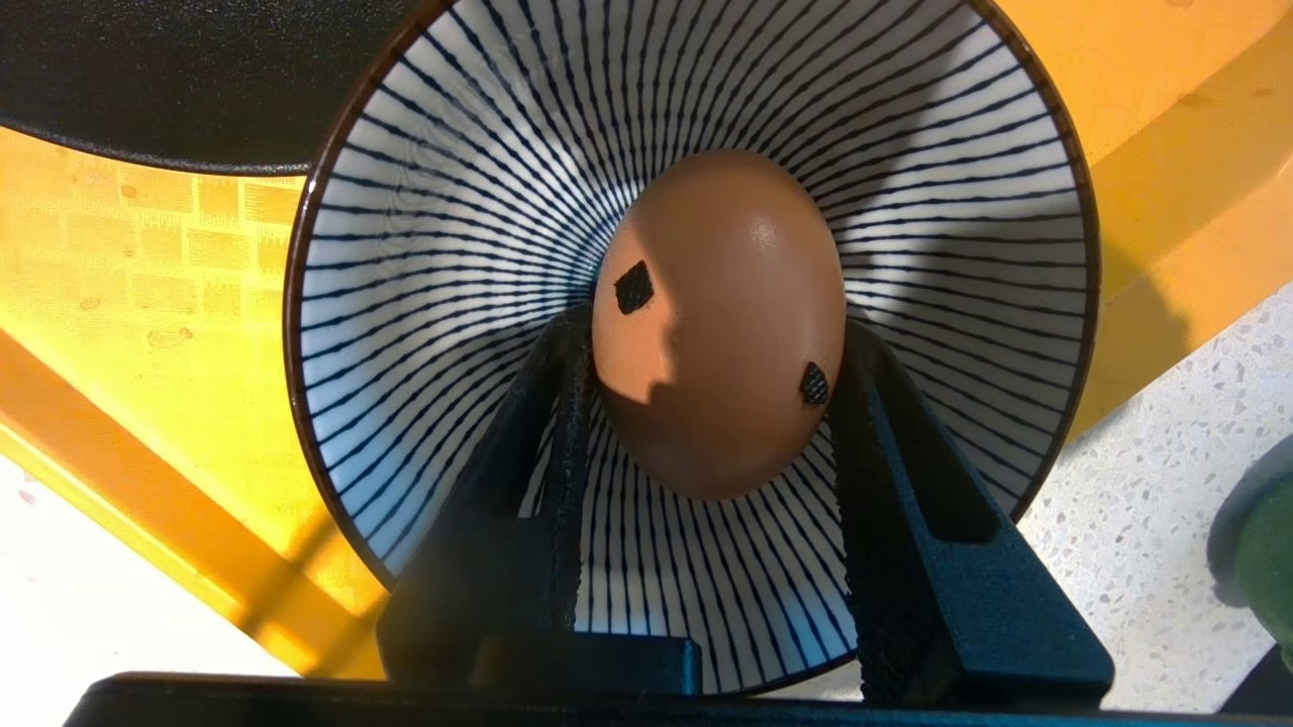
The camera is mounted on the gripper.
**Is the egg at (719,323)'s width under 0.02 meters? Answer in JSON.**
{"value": false}

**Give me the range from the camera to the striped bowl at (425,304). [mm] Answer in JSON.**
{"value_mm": 106}

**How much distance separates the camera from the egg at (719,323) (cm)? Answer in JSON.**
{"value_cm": 8.8}

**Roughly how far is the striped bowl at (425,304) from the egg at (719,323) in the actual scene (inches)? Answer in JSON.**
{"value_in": 2.0}

